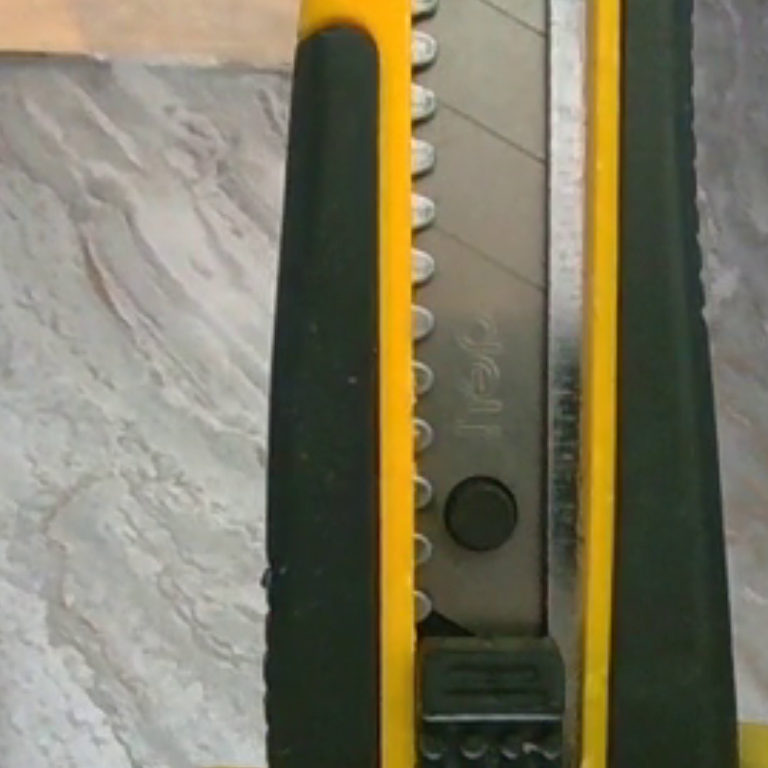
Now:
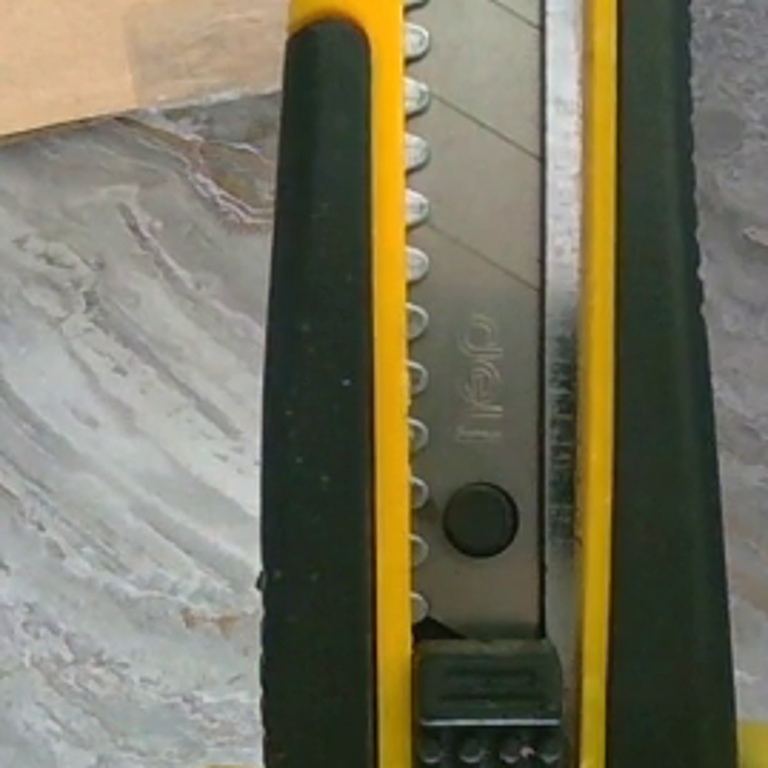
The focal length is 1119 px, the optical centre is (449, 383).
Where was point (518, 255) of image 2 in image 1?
moved
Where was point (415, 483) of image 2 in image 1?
moved
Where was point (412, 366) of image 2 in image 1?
moved
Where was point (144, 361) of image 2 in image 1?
[259, 227]
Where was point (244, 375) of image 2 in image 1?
hidden
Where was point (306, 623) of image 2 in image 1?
on the gripper
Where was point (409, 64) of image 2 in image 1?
moved
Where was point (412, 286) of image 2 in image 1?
moved
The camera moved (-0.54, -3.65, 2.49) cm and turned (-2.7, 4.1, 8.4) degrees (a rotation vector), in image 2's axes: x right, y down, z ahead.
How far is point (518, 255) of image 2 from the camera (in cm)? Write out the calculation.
In image 1: it moved, so can't triangulate
Estimated depth ≈ 8.7 cm
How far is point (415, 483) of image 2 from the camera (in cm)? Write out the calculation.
In image 1: it moved, so can't triangulate
Estimated depth ≈ 8.7 cm
